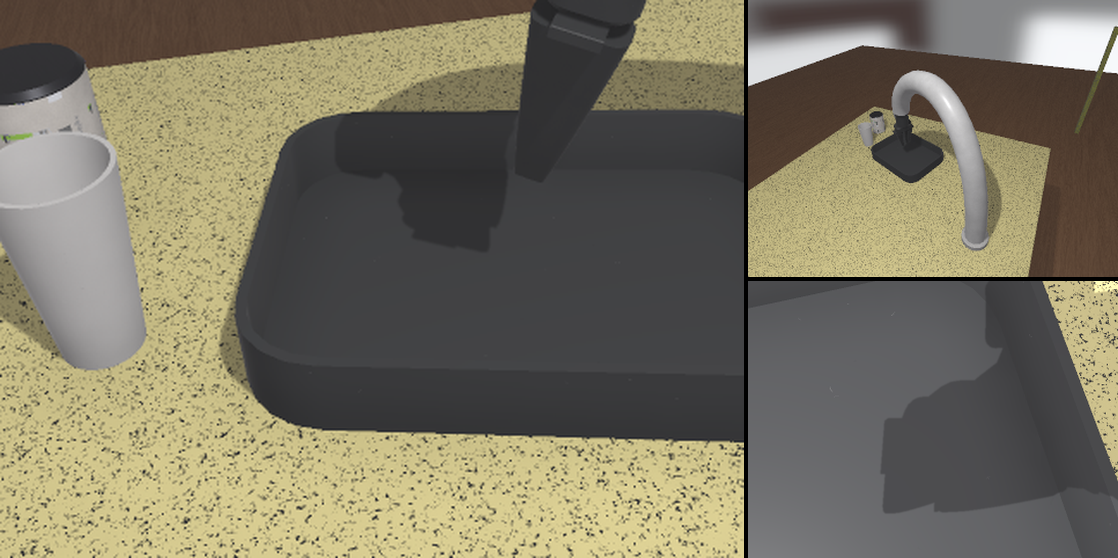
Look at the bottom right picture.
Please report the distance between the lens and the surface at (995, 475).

22.4 centimeters

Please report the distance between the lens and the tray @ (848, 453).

21.3 centimeters

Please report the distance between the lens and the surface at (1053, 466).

22.6 centimeters

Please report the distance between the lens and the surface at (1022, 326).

22.3 centimeters

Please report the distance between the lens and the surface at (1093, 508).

20.0 centimeters

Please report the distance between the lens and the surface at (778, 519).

19.9 centimeters

